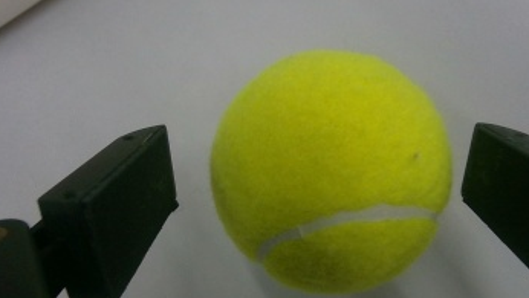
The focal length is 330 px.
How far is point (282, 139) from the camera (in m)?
0.071
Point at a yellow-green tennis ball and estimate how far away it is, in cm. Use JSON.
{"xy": [329, 164], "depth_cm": 6.8}
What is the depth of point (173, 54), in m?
0.149
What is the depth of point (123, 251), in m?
0.071
